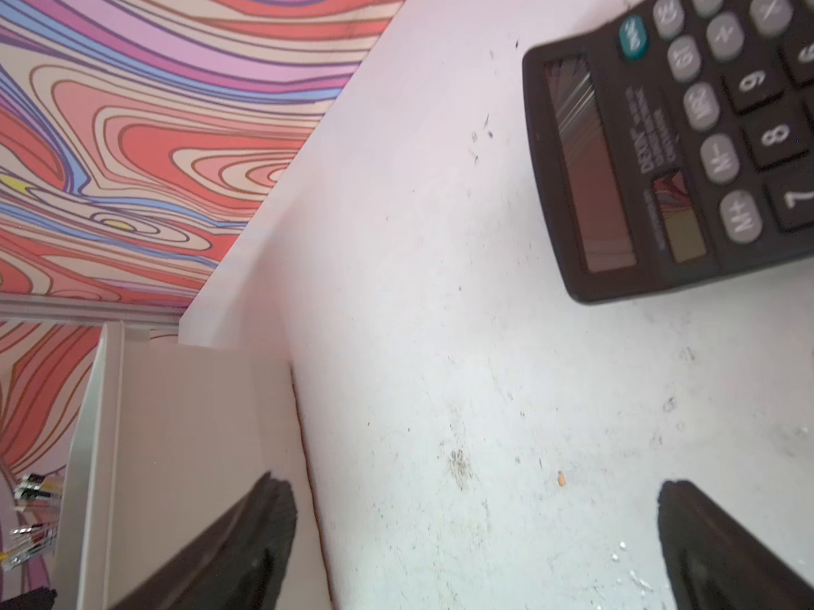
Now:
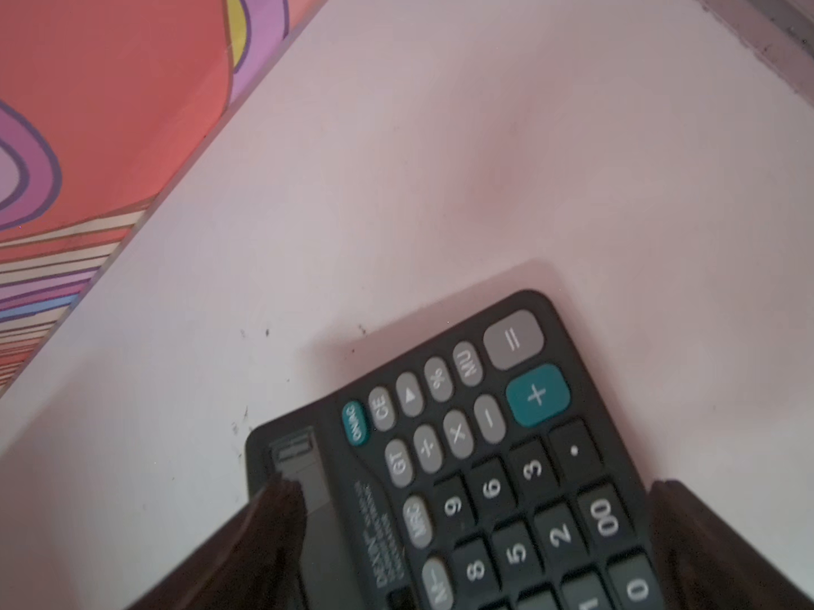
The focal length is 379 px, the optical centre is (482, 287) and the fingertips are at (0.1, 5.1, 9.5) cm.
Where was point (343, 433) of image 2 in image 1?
[619, 48]
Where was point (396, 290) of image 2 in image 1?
out of view
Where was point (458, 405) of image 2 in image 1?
out of view
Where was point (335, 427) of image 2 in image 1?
[610, 46]
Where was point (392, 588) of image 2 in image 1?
[660, 171]
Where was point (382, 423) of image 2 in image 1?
[667, 27]
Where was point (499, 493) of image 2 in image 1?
out of view
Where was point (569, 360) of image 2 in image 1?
out of view
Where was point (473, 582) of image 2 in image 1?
[770, 146]
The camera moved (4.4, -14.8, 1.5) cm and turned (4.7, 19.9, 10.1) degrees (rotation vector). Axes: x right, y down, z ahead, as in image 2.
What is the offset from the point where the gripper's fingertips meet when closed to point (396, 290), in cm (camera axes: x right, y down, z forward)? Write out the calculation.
In image 1: out of view, so can't triangulate
Estimated depth ≈ 19.6 cm
Right of the camera = (x - centre x) × depth / focal length = (396 - 482) × 19.6 / 379 = -4.4 cm
Down from the camera = (y - centre y) × depth / focal length = (290 - 287) × 19.6 / 379 = 0.2 cm
Offset = (right, down, depth) - fingertips = (-4.4, 0.2, 19.6) - (0.1, 5.1, 9.5) = (-4.5, -4.9, 10.1) cm
Between the fingers? no
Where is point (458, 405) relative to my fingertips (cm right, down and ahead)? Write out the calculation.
In image 1: out of view, so can't triangulate
Estimated depth ≈ 15.8 cm
Right of the camera ≈ -1.0 cm
Down from the camera ≈ 4.6 cm
Offset = (right, down, depth) - fingertips = (-1.0, 4.6, 15.8) - (0.1, 5.1, 9.5) = (-1.1, -0.5, 6.3) cm
Between the fingers? no
